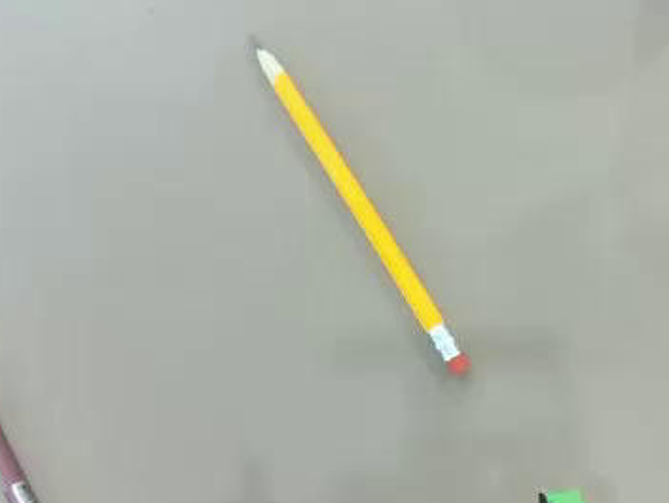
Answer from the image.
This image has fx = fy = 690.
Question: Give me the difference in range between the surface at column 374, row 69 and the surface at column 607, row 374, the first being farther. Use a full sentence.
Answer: Along the depth axis, the surface at column 374, row 69 lies beyond the surface at column 607, row 374 by 0.041 m.

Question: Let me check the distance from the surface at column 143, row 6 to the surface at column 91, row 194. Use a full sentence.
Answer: The segment joining the surface at column 143, row 6 and the surface at column 91, row 194 has a length of 0.093 m.

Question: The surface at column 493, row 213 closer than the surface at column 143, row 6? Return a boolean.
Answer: true

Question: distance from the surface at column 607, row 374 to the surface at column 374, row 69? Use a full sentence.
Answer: The vector from the surface at column 607, row 374 to the surface at column 374, row 69 has a length of 0.150 m.

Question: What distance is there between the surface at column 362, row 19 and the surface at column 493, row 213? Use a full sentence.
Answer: From the surface at column 362, row 19 to the surface at column 493, row 213 it is 0.100 m.

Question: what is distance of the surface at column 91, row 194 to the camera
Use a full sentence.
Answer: The estimated depth of the surface at column 91, row 194 from the camera is 0.284 m.

